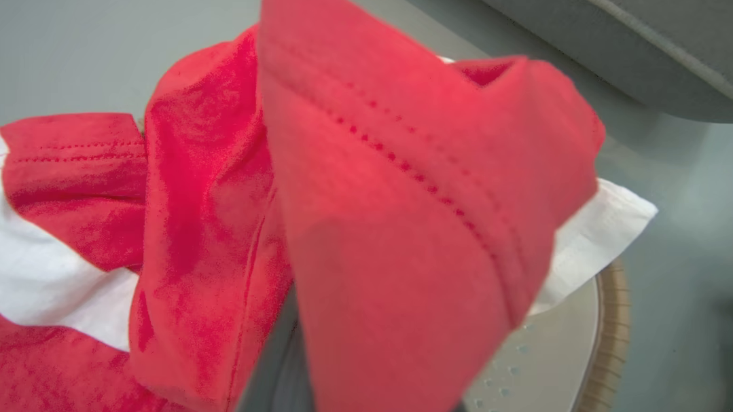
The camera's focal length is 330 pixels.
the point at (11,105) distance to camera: 10.7 in
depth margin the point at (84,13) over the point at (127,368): 6.0 in
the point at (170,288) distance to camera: 5.4 in
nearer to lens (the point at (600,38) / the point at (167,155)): the point at (167,155)
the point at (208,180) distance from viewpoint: 6.1 in
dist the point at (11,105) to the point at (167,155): 11.3 in
